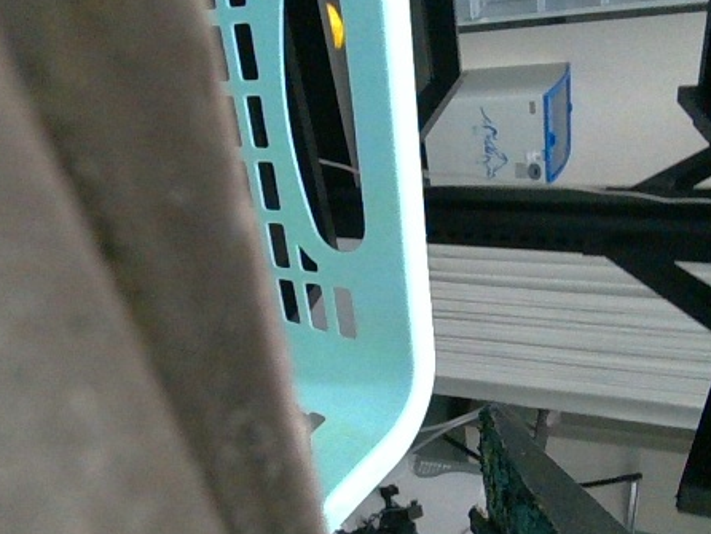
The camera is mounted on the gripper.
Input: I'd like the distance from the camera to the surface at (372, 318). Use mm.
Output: approximately 267 millimetres
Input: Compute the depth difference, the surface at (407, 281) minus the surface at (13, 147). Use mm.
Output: approximately 167 millimetres
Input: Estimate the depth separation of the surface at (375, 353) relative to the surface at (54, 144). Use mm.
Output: approximately 184 millimetres
